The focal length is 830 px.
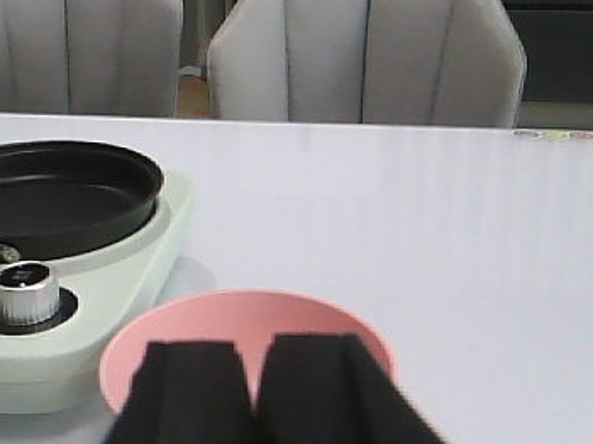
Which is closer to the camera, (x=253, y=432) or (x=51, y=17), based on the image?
(x=253, y=432)

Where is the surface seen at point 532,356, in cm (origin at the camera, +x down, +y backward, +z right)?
(7.7, -50.2, 13.6)

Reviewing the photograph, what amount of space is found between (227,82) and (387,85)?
0.258m

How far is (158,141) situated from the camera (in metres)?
0.848

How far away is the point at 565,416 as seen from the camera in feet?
1.484

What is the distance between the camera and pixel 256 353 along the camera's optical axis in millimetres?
431

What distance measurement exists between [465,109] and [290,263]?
2.425 feet

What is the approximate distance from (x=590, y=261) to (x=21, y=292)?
1.342 ft

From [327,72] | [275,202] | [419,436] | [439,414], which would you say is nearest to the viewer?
[419,436]

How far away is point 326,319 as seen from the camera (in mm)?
428

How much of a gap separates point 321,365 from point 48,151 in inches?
20.44

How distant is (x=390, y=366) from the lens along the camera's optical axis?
38.4 centimetres

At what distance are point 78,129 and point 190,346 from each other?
0.810 meters

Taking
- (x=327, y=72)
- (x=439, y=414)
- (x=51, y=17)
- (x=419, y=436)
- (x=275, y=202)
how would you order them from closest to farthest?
(x=419, y=436)
(x=439, y=414)
(x=275, y=202)
(x=327, y=72)
(x=51, y=17)

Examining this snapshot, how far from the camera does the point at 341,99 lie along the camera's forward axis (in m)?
1.361

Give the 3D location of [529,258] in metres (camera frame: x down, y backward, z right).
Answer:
(0.026, -0.624, 0.168)

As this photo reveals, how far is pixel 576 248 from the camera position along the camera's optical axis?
64.1cm

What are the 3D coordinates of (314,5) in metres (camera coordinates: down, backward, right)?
(-0.347, -1.329, 0.029)

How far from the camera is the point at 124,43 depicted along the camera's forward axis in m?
1.741

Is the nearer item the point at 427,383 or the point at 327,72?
the point at 427,383

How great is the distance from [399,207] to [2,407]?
1.303ft

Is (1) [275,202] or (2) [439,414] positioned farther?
(1) [275,202]

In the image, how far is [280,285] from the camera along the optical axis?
574 mm
